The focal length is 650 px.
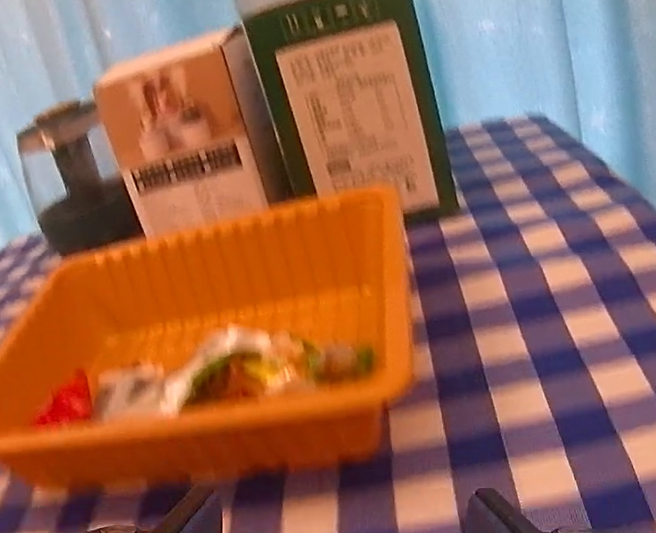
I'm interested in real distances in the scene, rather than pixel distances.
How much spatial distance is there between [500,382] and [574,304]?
0.082 metres

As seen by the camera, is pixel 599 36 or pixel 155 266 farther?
pixel 599 36

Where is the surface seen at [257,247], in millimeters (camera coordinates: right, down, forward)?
(-50, -14, 461)

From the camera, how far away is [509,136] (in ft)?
2.261

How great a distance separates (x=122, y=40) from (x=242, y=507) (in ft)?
2.436

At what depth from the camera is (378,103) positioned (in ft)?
1.623

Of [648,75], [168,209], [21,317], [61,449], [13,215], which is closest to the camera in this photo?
[61,449]

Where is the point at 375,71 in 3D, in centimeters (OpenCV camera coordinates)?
(3.5, -14.8, 48.4)

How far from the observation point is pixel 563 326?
0.371m

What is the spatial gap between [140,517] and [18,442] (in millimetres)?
76

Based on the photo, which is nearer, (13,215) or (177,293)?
(177,293)

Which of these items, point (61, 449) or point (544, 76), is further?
point (544, 76)

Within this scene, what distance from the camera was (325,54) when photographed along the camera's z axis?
478mm

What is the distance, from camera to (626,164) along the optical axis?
31.76 inches

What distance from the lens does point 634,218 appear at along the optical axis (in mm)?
451

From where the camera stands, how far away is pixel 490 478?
28.7cm

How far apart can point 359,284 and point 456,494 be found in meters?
0.199

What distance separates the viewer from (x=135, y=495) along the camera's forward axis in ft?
1.099

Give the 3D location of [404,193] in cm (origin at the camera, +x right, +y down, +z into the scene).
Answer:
(6.1, -5.9, 52.6)

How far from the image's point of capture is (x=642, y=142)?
2.554ft

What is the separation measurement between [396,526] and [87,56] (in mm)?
841

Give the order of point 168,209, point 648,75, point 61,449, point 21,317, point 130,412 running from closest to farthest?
point 61,449 → point 130,412 → point 21,317 → point 168,209 → point 648,75

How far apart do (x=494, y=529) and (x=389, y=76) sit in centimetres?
42.7
